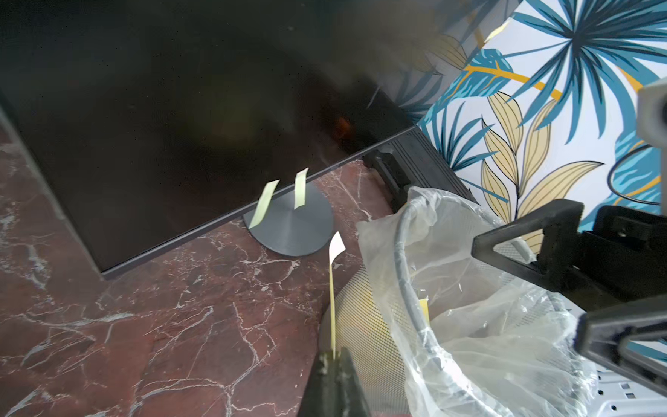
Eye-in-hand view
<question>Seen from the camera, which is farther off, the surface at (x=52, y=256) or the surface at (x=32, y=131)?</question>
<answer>That would be the surface at (x=52, y=256).</answer>
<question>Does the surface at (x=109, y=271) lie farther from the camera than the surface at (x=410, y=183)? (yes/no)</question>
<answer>no</answer>
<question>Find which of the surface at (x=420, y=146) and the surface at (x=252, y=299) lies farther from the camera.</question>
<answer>The surface at (x=420, y=146) is more distant.</answer>
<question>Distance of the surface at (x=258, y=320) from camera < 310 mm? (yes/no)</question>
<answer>no</answer>
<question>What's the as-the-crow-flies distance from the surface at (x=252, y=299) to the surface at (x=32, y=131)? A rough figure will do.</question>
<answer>Somewhere around 358 mm.</answer>
